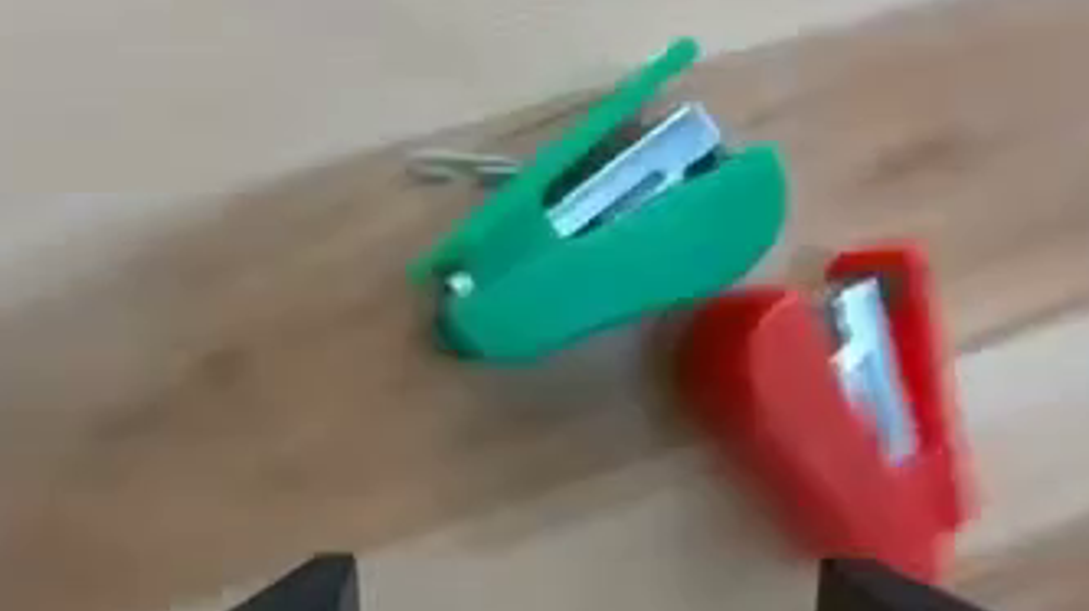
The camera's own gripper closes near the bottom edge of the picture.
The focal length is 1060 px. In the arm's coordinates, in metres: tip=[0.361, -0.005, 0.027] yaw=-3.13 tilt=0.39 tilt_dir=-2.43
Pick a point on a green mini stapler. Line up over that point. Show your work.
Green mini stapler: at (600, 217)
Going straight down, the gripper lands at: (521, 563)
Gap right in the image ≈ 0.002 m
Gap up in the image ≈ 0.040 m
Image right, in the arm's axes = (cos(yaw), sin(yaw)) = (cos(-3.13), sin(-3.13)) = (-1.000, -0.012)
Image up, in the arm's axes = (-sin(yaw), cos(yaw)) = (0.012, -1.000)
Move = gap right × image right + gap up × image up = 0.002 × (-1.000, -0.012) + 0.040 × (0.012, -1.000) = (-0.002, -0.040) m
New position = tip + move = (0.361, -0.005) + (-0.002, -0.040) = (0.359, -0.045) m
Length of the move = √((-0.002)² + (-0.040)²) = 0.040 m
Lined up before the move (within 0.02 m)? 0.040 ≥ 0.02, so no
